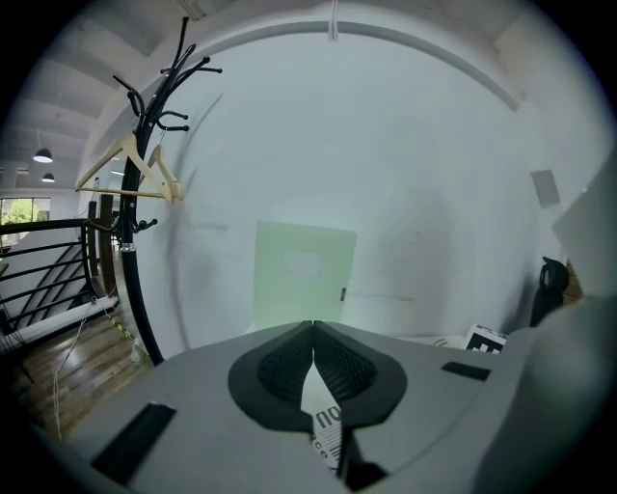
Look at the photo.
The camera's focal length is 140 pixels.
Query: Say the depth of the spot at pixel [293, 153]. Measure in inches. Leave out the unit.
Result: 15.6
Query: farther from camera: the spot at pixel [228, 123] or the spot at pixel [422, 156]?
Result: spot at pixel [228, 123]
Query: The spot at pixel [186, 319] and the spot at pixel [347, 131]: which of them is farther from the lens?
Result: spot at pixel [186, 319]
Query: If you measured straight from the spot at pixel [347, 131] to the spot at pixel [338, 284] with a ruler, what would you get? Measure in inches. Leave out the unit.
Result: 17.7
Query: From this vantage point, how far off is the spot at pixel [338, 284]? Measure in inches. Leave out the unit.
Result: 13.7
